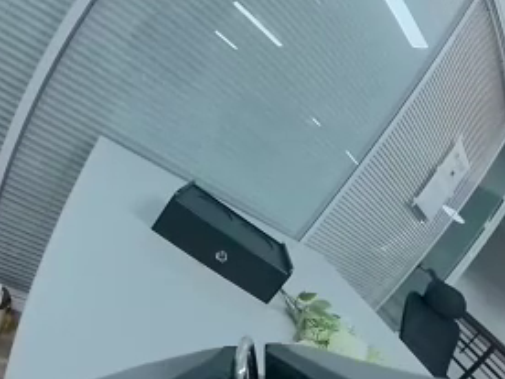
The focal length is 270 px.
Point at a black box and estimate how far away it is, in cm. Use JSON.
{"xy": [213, 235], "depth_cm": 44.6}
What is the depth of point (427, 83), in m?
1.036
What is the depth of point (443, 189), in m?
1.428
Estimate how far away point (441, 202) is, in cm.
148.2
